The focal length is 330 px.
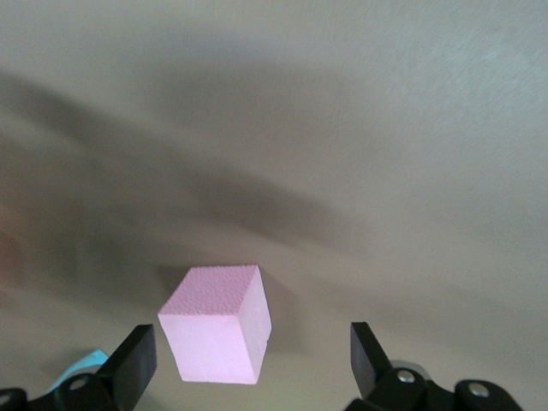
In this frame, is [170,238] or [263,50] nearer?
[263,50]

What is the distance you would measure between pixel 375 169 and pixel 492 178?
7.1 centimetres

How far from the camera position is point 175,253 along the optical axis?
10.95 inches

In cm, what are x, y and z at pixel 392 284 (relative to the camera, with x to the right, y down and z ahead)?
(8.7, 5.8, 24.7)

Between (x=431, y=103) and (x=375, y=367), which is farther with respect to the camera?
(x=431, y=103)

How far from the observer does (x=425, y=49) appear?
0.18 metres

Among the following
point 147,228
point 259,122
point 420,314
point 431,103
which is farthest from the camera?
point 147,228

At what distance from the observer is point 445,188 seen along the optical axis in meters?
0.21

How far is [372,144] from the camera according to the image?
0.685 ft

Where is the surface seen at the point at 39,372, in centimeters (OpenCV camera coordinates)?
(-28.2, 19.7, 39.2)

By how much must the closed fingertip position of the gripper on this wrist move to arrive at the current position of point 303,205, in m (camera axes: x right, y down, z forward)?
(0.030, -0.060, 0.073)

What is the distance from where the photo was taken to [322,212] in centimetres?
23.5

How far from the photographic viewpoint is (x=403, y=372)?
0.346 ft

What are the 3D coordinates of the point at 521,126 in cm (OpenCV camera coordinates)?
(14.1, -4.6, 18.8)

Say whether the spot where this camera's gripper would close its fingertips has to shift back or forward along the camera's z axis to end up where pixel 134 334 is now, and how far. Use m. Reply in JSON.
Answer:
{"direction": "back", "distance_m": 0.028}

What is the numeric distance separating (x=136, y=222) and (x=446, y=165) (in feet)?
0.77

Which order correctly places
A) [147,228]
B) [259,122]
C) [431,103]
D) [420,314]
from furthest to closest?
1. [147,228]
2. [420,314]
3. [259,122]
4. [431,103]

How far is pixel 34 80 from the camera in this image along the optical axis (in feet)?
0.78

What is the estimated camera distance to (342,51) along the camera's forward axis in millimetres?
191

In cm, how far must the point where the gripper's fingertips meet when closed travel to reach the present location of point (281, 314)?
12.3

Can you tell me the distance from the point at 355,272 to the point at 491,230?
0.311 ft

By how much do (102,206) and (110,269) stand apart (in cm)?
6.4

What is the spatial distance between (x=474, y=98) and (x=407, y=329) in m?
0.17

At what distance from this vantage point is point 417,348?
266 millimetres

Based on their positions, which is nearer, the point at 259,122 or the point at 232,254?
the point at 259,122

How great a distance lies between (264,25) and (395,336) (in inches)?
9.67

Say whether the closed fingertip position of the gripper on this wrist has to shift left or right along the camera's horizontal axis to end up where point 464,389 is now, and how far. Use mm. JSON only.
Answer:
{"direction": "right", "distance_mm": 66}
